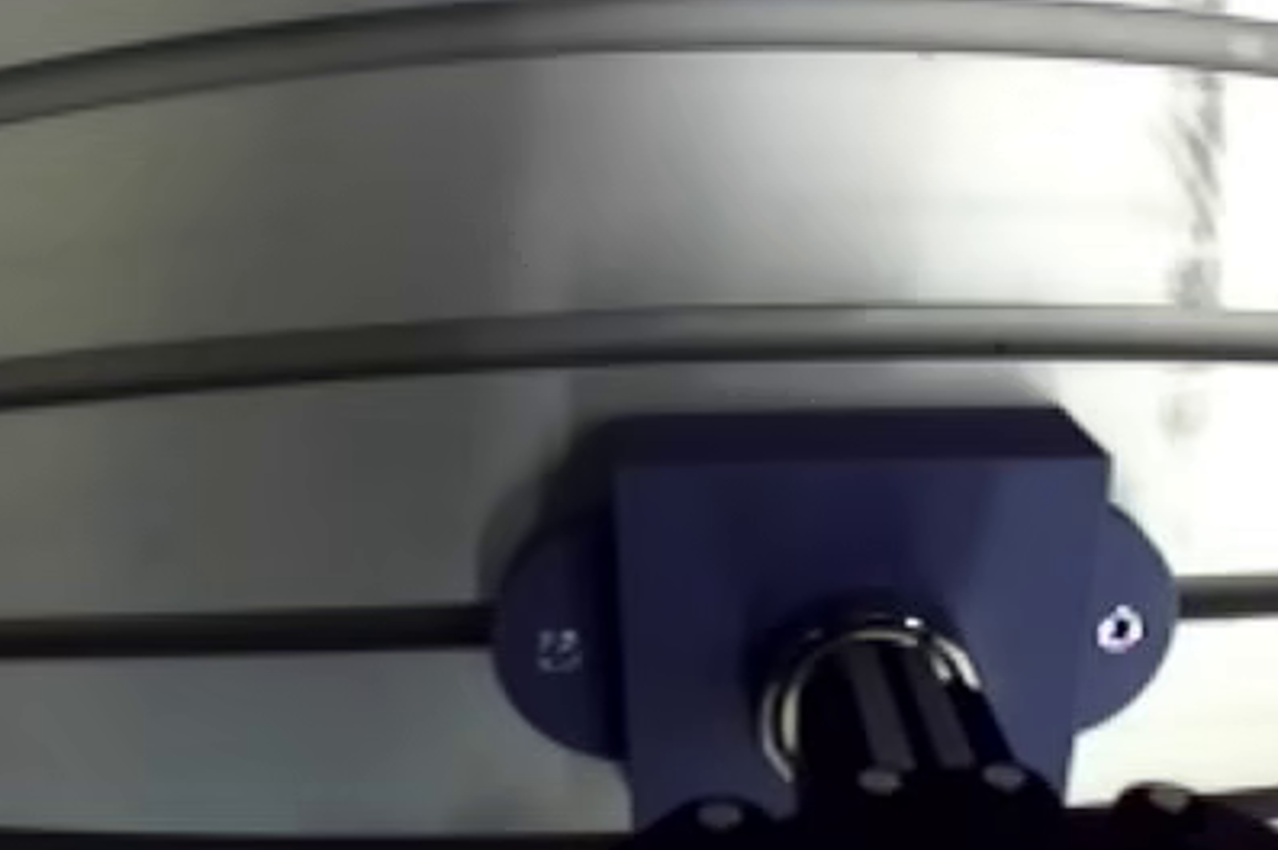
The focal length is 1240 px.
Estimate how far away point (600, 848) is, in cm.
24.0
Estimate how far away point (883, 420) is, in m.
0.19
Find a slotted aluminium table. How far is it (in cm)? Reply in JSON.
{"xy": [275, 214], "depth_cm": 18.3}
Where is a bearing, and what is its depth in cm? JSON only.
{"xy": [828, 648], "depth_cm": 17.7}
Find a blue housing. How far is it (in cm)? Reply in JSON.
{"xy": [725, 555], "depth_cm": 18.4}
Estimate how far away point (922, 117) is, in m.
0.18
